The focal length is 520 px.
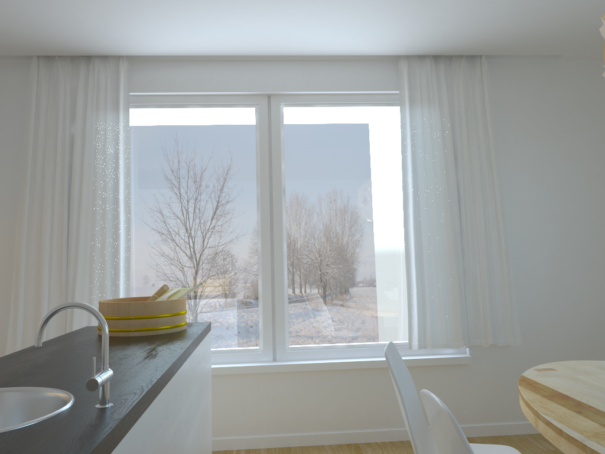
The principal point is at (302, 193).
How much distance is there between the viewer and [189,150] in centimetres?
382

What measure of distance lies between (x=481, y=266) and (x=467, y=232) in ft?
0.83

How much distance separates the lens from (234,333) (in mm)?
3675

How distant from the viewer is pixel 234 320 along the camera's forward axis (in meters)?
3.69

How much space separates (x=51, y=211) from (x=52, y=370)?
7.61ft

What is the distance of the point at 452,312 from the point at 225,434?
174 cm

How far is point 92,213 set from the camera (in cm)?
355

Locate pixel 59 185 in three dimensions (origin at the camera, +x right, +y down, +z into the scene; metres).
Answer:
(-1.66, -0.05, 3.57)

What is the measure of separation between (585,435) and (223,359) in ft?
8.45

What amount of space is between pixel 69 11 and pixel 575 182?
362 centimetres

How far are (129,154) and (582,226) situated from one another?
332cm

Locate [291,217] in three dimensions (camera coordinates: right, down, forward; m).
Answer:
(-0.08, 0.17, 3.81)

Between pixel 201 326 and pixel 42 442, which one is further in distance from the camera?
pixel 201 326

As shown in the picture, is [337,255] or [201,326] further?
[337,255]

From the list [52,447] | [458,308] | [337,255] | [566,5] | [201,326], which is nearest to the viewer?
[52,447]

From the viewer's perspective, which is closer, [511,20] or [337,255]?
[511,20]

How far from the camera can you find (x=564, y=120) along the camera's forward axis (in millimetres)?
3946

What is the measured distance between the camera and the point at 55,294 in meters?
3.46

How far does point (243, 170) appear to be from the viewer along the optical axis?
3.83m

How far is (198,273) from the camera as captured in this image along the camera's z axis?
3710mm

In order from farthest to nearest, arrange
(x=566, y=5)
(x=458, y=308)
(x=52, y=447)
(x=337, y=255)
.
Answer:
(x=337, y=255), (x=458, y=308), (x=566, y=5), (x=52, y=447)

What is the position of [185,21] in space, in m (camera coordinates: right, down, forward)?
(-0.72, -1.05, 3.19)

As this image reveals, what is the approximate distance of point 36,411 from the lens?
4.02 feet
